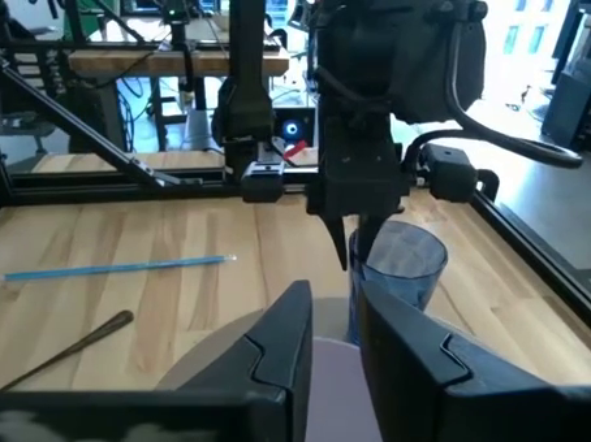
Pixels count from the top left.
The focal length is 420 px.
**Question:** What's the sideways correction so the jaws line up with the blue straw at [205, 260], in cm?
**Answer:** Left: 13.6cm

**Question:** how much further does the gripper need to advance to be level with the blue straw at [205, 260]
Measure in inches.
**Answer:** 15.5in

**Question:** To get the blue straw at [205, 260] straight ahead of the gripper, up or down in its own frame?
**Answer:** Down

